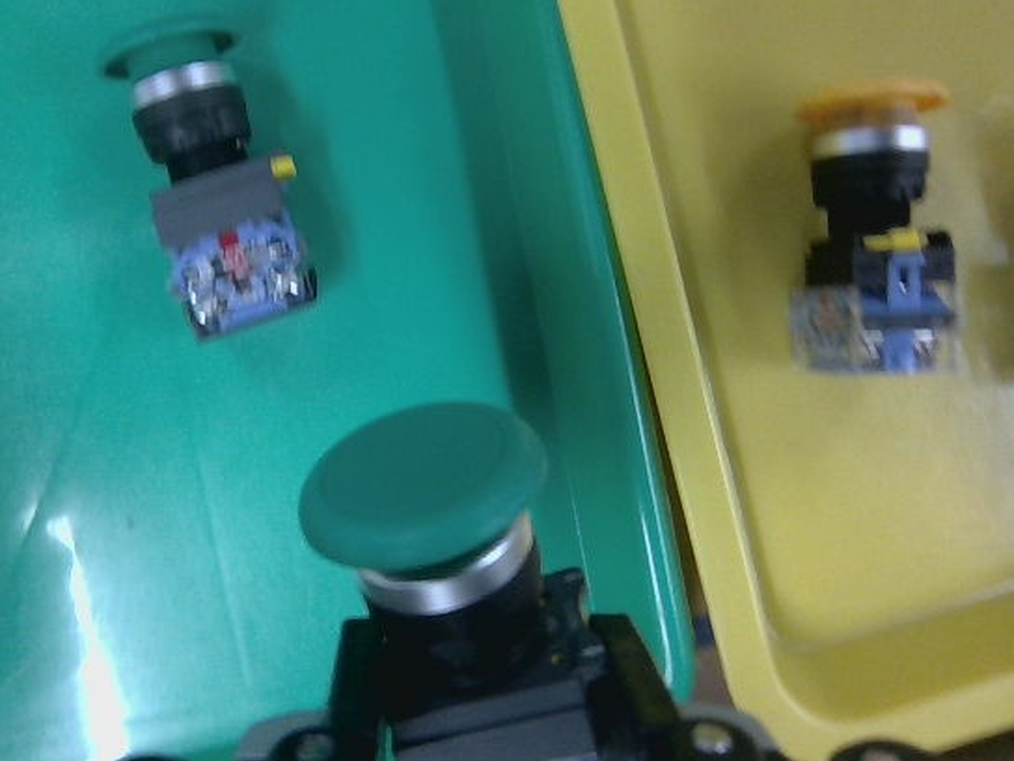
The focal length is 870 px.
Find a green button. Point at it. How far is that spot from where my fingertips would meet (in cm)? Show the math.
Where the fingertips would meet: pixel (485, 668), depth ≈ 16.0 cm
Green button: pixel (420, 487), depth ≈ 13.7 cm
Ahead = object depth - fingertip depth = 13.7 - 16.0 = -2.3 cm
Right of the fingertips ≈ -1.2 cm
Down from the fingertips ≈ -3.7 cm
Total distance = √(ahead² + right² + down²) = √((-2.3)² + (-1.2)² + (-3.7)²) = 4.5 cm
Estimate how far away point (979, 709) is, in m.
0.240
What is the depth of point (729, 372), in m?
0.262
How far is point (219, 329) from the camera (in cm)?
22.3
